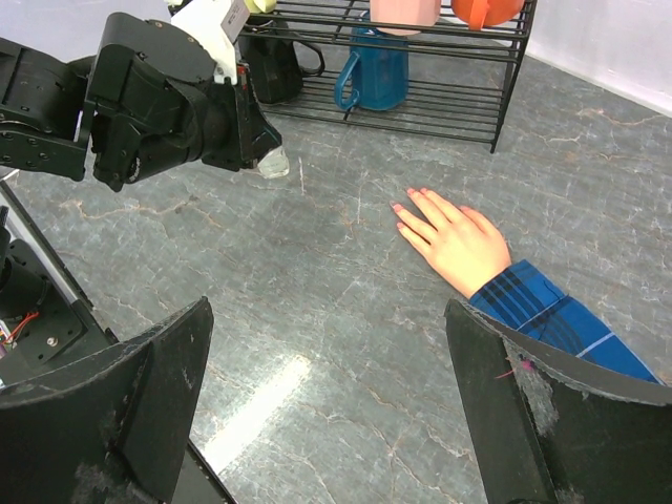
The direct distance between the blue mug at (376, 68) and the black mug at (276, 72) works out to 14.6cm.
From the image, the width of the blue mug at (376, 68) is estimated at 8.9cm.
